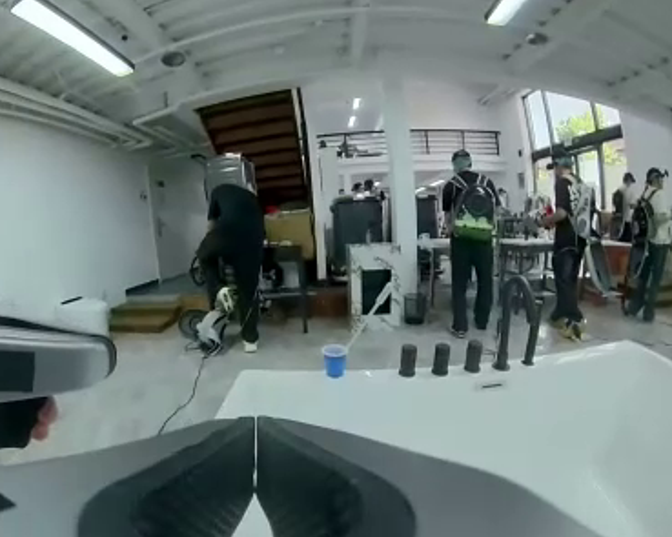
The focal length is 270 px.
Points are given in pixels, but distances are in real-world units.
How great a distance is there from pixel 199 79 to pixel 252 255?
213.8 cm

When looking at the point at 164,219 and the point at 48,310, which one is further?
the point at 164,219

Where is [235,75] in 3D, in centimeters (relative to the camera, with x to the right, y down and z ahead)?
(-95.1, -208.8, 246.6)

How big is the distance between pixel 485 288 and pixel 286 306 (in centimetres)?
201.5

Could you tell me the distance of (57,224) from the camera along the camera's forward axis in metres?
1.88

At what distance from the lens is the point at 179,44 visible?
1610 mm

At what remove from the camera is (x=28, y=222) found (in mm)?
1519

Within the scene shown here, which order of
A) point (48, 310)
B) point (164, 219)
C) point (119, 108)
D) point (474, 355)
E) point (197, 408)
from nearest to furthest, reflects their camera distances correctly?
point (474, 355) → point (197, 408) → point (48, 310) → point (119, 108) → point (164, 219)

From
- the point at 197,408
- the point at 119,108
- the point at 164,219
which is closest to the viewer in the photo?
the point at 197,408

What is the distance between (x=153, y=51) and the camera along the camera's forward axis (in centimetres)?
160.0

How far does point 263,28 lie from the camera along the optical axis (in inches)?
76.41

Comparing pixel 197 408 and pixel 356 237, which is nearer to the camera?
pixel 197 408

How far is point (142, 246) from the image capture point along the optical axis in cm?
345.2

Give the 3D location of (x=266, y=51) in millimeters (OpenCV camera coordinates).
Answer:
(-570, -2199, 2322)

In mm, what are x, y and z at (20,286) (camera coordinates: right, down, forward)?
(-2737, 132, 1417)

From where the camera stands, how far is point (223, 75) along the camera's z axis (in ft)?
8.05

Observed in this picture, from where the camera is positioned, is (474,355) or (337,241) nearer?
(474,355)

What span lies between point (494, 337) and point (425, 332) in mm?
607

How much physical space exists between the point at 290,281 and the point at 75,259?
2482 mm

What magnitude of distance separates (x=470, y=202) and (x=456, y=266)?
54.3 cm

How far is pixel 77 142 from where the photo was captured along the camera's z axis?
2117 millimetres

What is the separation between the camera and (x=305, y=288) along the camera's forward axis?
2.68 metres

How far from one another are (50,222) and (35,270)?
0.53 meters
